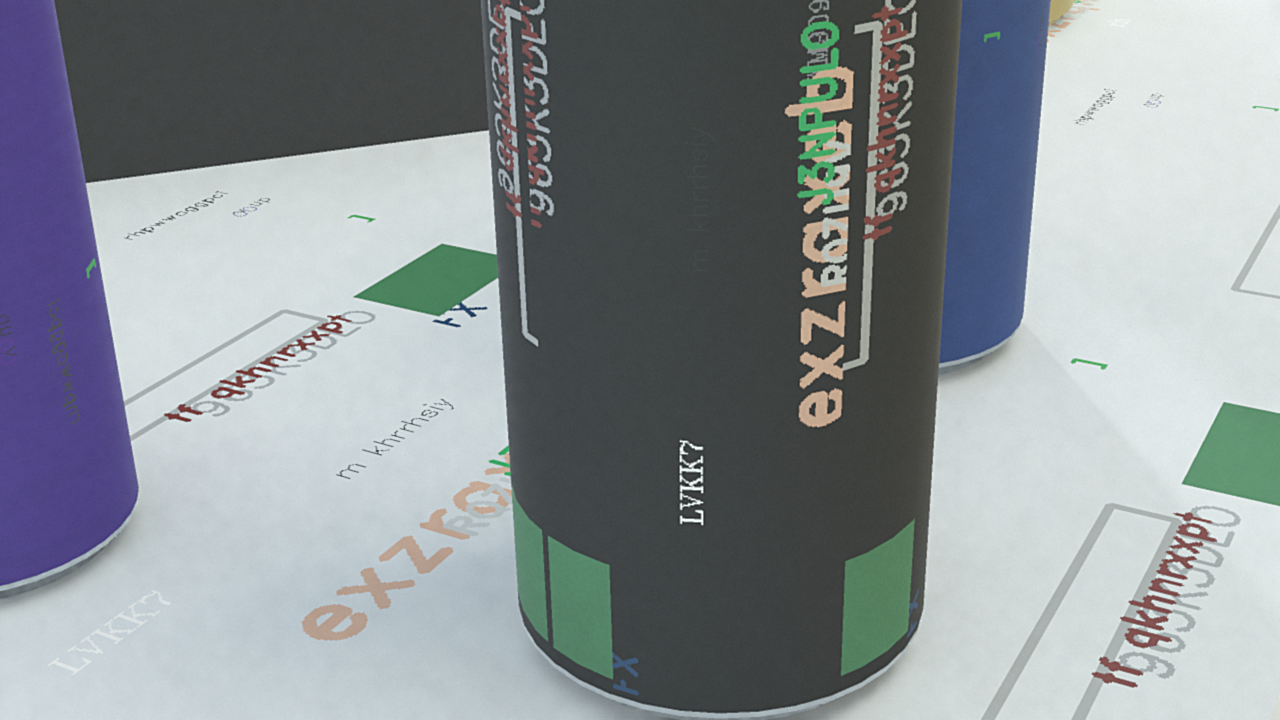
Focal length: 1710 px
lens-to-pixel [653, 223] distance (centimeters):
21.9
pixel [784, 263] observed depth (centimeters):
22.0
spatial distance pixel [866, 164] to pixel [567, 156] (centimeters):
3.8
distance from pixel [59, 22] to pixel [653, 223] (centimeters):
29.2
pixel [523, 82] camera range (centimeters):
22.2
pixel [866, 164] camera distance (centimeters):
21.9
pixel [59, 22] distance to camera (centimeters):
45.4
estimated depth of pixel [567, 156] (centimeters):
22.1
